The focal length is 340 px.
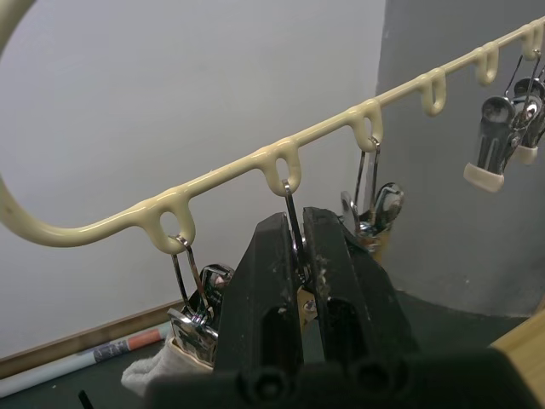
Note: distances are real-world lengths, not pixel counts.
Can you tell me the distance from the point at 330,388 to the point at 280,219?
5.2 cm

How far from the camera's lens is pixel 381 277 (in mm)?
71

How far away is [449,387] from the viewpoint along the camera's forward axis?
4.4 cm

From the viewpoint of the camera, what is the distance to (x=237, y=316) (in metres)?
0.07

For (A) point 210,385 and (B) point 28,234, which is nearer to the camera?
(A) point 210,385

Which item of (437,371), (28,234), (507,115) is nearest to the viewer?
(437,371)

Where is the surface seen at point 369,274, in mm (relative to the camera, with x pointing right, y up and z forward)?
(20, -15, 72)

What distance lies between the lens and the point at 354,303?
0.211 ft

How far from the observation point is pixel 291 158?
11.7 cm

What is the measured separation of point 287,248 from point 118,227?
54mm

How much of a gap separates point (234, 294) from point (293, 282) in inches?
0.50

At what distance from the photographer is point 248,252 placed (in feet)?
0.27

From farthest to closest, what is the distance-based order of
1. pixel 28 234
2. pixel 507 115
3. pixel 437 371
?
pixel 507 115 → pixel 28 234 → pixel 437 371

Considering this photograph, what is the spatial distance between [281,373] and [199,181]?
0.07 metres

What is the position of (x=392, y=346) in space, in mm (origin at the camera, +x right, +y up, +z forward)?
(21, -26, 60)

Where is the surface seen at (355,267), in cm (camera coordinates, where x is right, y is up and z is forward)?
(1.8, -1.4, 7.2)

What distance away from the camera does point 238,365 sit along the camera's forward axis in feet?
0.20

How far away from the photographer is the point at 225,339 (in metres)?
0.06

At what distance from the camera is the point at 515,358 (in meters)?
0.32

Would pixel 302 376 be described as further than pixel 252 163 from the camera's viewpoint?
No
